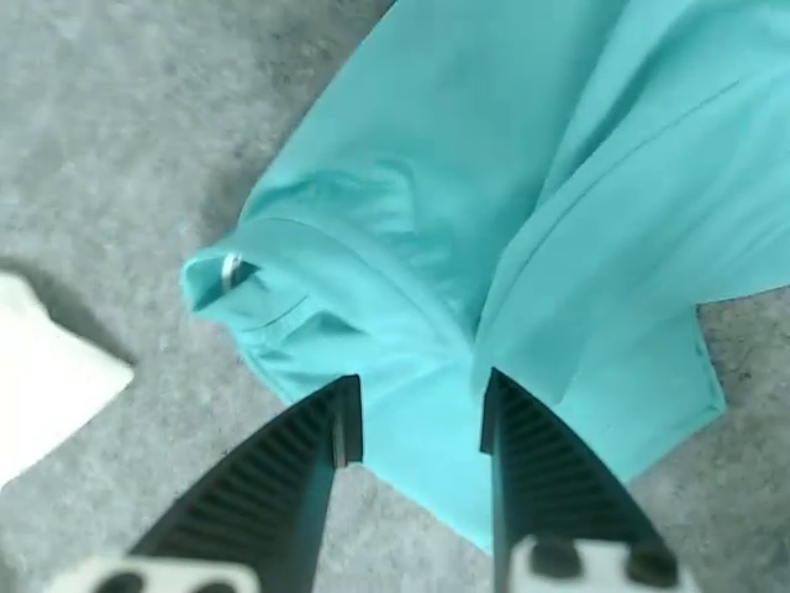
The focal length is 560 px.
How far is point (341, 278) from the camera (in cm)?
19.2
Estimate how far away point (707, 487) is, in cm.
21.7
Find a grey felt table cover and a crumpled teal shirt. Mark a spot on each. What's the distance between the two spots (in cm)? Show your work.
Grey felt table cover: pixel (111, 148), depth ≈ 19.5 cm
Crumpled teal shirt: pixel (494, 185), depth ≈ 18.9 cm
Offset across the image ≈ 13.3 cm
Depth offset = 19.5 - 18.9 = 0.6 cm
Distance = √(offset across the image² + depth offset²) = √(13.3² + 0.6²) = 13.3 cm
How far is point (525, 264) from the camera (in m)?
0.192
